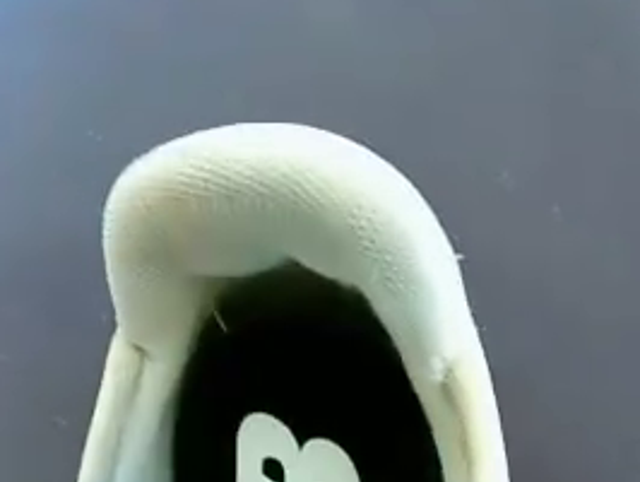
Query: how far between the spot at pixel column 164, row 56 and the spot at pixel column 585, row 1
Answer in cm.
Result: approx. 24.5 cm
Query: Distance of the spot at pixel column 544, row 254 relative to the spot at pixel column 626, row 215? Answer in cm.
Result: approx. 4.8 cm
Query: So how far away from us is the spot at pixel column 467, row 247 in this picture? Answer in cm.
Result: approx. 18.3 cm
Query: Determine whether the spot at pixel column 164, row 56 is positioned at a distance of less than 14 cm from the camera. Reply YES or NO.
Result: NO
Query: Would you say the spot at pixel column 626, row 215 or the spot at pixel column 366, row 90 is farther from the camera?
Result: the spot at pixel column 366, row 90
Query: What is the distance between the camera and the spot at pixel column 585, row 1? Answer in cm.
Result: approx. 25.5 cm
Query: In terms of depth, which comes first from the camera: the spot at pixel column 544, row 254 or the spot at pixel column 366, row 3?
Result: the spot at pixel column 544, row 254
